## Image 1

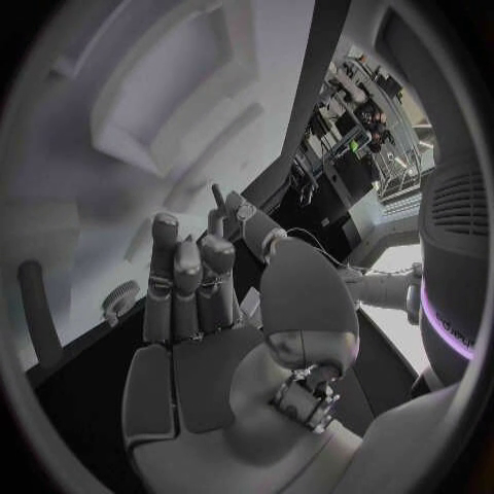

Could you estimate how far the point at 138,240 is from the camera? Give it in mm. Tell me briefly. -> Approximately 109 mm.
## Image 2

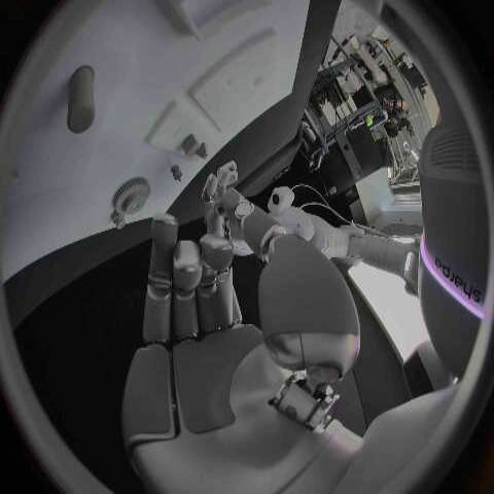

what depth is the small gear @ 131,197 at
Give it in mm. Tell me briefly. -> 154 mm or so.
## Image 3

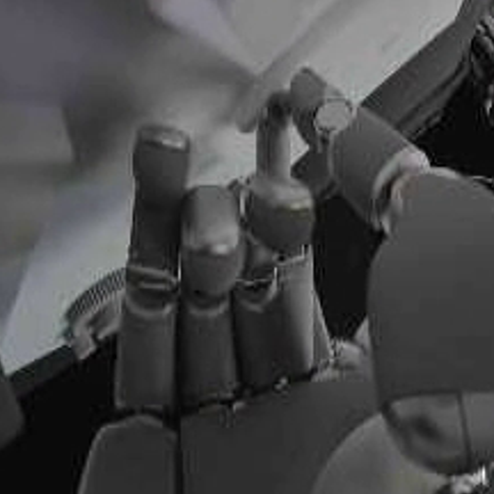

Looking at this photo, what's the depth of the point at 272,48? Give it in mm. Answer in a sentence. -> It's 73 mm away.
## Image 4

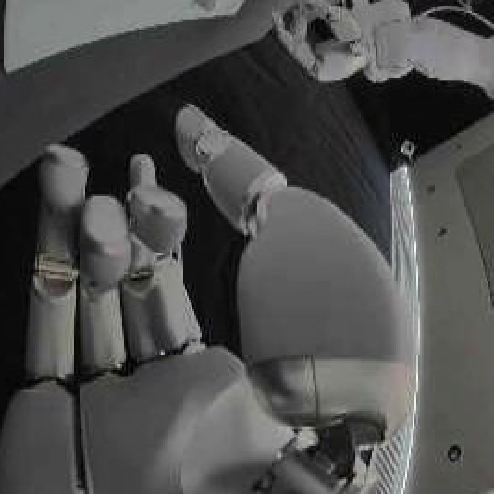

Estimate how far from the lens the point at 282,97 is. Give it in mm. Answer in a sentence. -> The depth is 1379 mm.
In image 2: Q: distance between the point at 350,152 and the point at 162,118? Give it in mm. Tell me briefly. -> Best guess: 1170 mm.
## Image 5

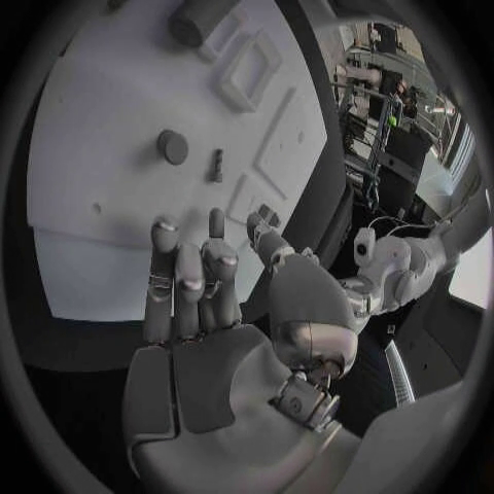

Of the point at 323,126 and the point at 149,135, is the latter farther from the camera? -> Nope
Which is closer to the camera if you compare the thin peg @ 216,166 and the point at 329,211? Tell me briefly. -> Looks like the thin peg @ 216,166.
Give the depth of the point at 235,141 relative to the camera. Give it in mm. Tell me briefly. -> Around 137 mm.
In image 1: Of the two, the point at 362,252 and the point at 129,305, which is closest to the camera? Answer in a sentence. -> The point at 129,305 is nearer the lens.
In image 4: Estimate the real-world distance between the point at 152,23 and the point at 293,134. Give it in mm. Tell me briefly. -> approx 1261 mm
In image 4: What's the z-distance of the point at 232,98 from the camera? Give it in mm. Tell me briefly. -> 1066 mm, roughly.
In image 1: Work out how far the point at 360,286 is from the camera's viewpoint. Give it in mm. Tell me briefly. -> Somewhere near 333 mm.
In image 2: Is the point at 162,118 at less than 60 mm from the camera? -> Nope
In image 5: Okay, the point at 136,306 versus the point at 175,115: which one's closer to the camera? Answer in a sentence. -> The nearer one is the point at 175,115.
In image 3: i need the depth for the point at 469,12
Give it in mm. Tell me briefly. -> Somewhere near 209 mm.
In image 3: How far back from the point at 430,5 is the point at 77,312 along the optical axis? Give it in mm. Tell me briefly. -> 57 mm behind.
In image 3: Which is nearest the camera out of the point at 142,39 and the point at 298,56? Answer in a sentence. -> The point at 142,39 is nearer the lens.
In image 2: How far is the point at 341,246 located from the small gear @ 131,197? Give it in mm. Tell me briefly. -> Best guess: 507 mm.
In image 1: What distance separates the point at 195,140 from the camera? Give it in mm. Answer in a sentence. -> Its depth is about 83 mm.
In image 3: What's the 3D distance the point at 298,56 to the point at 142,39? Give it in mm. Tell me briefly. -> ~67 mm
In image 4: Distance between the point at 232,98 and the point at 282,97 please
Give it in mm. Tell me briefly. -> ~456 mm
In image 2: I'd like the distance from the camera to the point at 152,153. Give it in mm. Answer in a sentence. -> It's roughly 144 mm from the lens.
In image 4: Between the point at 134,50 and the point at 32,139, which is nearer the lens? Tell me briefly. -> Closer: the point at 32,139
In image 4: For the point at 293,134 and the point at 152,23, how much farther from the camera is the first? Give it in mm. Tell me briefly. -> Close to 1159 mm.
